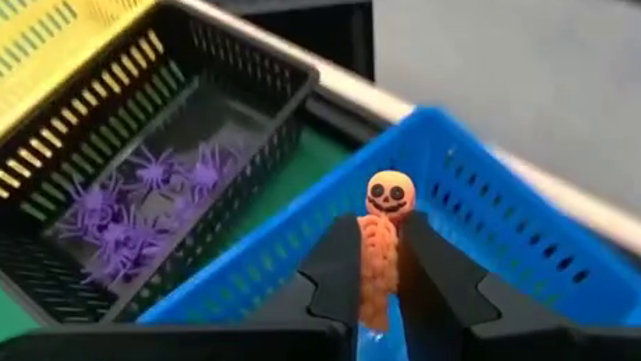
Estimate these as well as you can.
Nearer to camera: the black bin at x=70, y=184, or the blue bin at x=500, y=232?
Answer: The blue bin.
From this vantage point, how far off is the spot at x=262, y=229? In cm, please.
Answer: 19 cm.
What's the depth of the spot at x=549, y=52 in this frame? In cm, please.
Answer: 117 cm.
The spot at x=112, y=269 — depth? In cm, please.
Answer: 24 cm.
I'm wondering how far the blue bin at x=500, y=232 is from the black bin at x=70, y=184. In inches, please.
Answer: 9 in.
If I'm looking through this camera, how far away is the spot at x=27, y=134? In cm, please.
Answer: 24 cm.
